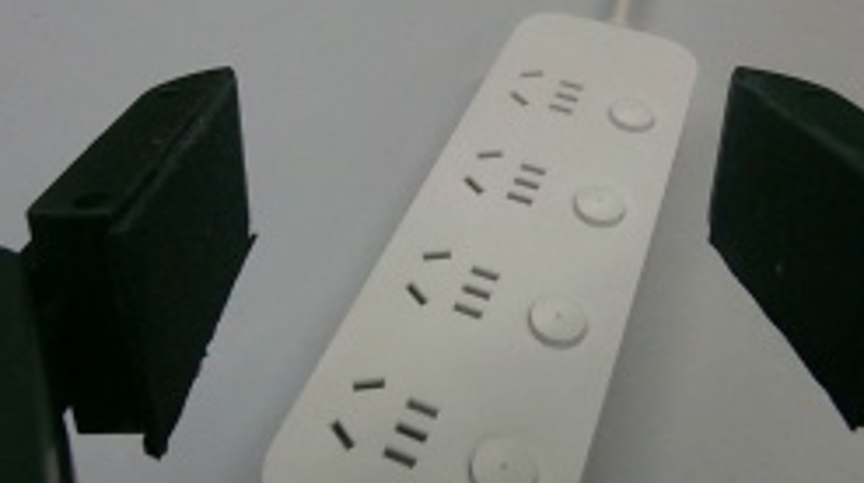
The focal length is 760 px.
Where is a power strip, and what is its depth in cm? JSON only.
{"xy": [428, 456], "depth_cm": 17.6}
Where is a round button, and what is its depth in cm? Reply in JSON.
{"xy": [505, 470], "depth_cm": 17.2}
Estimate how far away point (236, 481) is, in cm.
20.0
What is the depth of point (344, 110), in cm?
30.2
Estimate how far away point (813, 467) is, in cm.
20.1
